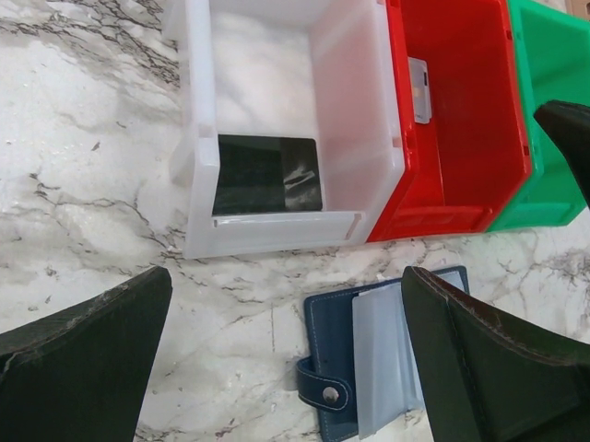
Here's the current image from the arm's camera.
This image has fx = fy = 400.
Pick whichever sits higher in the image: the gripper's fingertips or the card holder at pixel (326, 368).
The gripper's fingertips.

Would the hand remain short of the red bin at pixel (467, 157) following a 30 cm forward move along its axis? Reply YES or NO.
NO.

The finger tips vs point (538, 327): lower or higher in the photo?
Higher.

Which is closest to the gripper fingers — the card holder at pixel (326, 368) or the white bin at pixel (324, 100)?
The card holder.

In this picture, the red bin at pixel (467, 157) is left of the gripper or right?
Right.

